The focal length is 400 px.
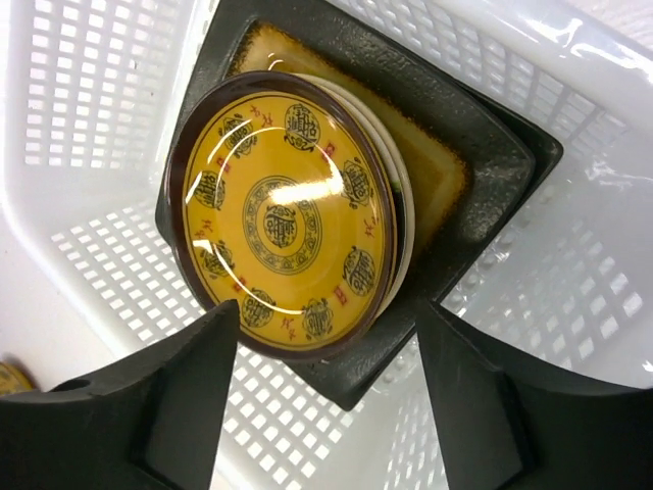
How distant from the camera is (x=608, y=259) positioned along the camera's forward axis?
0.144m

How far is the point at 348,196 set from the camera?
187 millimetres

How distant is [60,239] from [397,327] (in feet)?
0.801

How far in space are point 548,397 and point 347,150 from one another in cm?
13.9

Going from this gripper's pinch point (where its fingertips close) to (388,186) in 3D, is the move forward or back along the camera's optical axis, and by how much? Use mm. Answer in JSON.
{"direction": "forward", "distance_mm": 26}

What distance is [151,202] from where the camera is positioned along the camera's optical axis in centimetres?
33.5

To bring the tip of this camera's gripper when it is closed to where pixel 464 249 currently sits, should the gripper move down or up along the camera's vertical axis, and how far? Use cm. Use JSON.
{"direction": "up", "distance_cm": 2.2}

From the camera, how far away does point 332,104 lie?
175mm

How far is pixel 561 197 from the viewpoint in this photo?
0.628ft

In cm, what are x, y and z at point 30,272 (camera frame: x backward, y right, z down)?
(-52.4, -39.8, 3.2)

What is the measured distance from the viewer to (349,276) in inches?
7.77

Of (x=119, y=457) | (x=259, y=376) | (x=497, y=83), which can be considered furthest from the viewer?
(x=259, y=376)

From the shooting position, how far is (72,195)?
0.993 feet

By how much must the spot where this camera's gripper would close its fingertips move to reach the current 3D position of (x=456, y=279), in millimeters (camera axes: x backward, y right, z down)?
(-51, 64, -8)

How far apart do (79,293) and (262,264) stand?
0.137 m

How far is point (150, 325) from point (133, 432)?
0.215 meters

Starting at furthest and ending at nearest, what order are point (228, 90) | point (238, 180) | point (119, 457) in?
1. point (238, 180)
2. point (228, 90)
3. point (119, 457)

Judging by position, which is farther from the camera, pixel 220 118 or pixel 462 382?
pixel 220 118

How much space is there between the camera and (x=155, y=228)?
12.67 inches

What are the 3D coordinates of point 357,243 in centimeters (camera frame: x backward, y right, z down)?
(-19.0, 1.2, -0.2)

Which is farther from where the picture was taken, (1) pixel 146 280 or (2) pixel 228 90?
(1) pixel 146 280

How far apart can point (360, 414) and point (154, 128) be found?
26.6 cm

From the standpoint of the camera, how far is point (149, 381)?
76 mm

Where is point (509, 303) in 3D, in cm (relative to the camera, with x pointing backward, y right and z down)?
(-21.2, 9.5, 3.0)

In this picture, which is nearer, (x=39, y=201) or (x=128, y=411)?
(x=128, y=411)

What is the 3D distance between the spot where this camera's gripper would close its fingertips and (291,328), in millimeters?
82

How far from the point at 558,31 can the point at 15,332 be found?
0.757 m
